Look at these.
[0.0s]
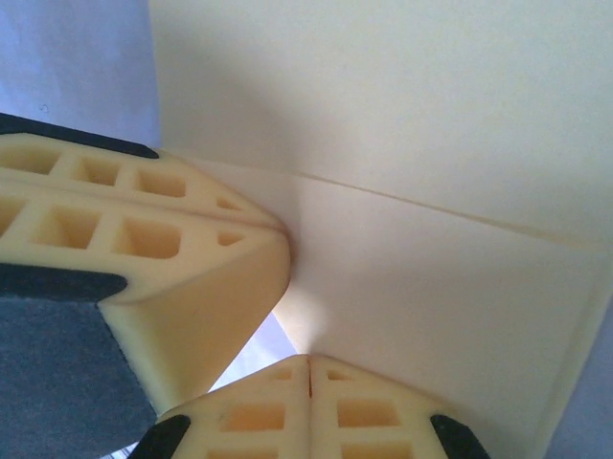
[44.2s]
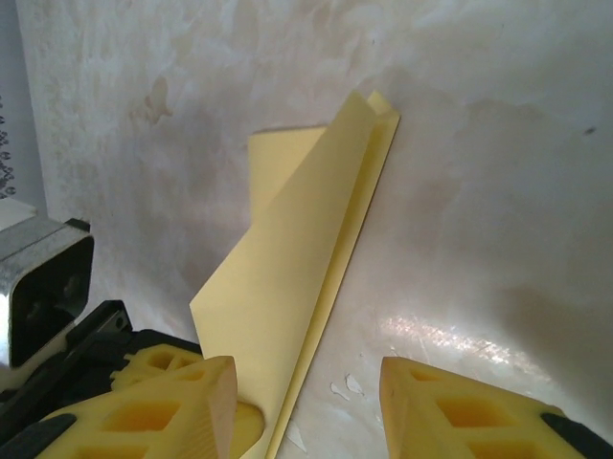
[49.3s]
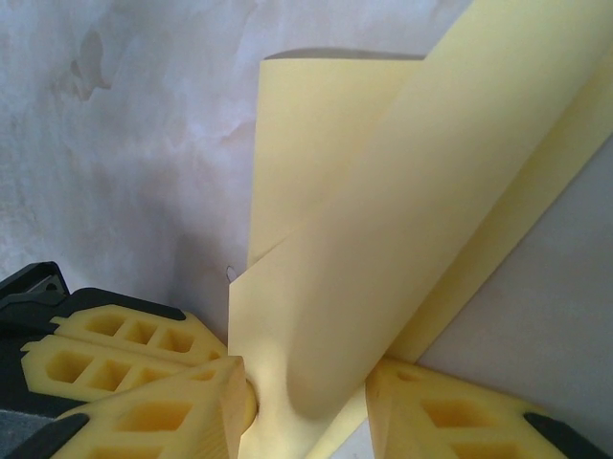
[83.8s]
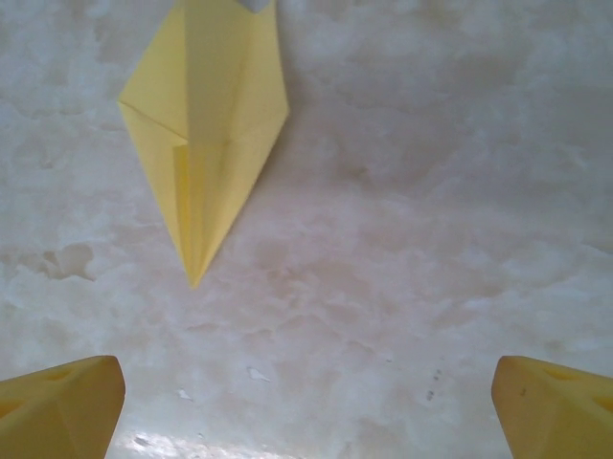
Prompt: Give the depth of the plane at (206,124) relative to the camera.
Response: 24.9 cm

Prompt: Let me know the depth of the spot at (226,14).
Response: 25.4 cm

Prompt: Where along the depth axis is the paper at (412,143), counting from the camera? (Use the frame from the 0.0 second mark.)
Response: 6.2 cm

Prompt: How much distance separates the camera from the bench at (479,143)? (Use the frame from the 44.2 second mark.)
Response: 9.9 cm

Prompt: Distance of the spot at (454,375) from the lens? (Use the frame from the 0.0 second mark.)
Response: 6.9 cm

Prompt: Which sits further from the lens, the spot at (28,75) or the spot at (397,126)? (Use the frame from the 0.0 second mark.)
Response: the spot at (28,75)

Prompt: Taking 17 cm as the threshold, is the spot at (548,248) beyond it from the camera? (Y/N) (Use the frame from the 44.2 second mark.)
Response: N

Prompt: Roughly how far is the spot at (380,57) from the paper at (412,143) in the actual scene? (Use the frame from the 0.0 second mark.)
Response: 1.5 cm

